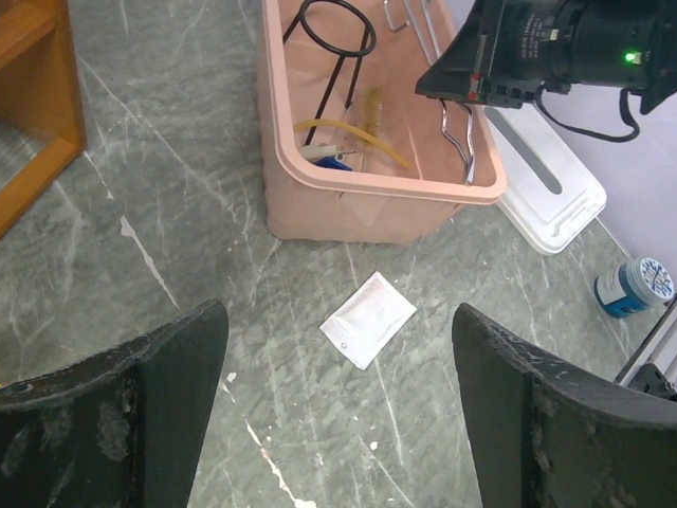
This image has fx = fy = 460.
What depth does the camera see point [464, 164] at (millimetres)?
451 millimetres.
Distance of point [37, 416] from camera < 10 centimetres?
Yep.
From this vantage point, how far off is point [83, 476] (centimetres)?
7.3 centimetres.
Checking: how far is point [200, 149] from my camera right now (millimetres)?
484 millimetres.
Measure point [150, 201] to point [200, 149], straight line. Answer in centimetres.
8.2 centimetres.
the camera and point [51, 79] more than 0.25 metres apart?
Yep.
